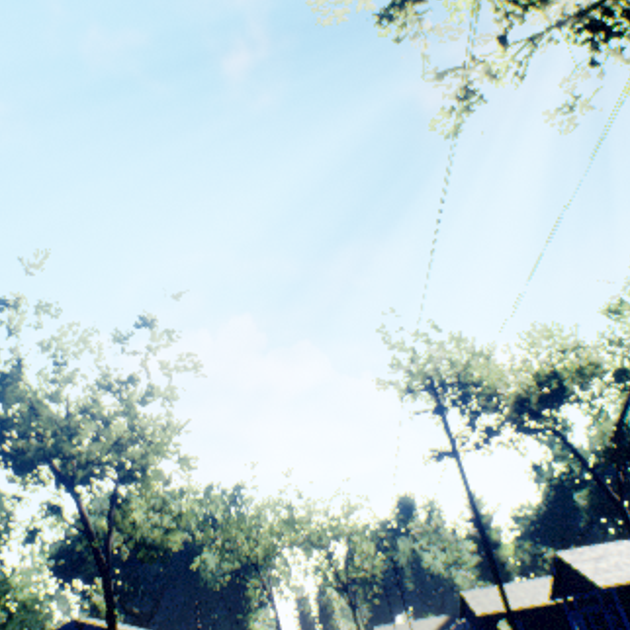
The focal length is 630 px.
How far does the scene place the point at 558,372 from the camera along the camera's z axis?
3650cm

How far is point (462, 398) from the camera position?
128 ft

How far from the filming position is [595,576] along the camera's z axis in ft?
121

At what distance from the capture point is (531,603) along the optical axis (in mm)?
60969

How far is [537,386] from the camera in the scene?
108 ft

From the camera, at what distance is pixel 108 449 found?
32322mm

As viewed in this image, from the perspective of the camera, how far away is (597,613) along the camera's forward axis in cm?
6134

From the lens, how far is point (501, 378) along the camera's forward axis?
114ft

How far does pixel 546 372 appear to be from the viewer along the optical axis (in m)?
34.2
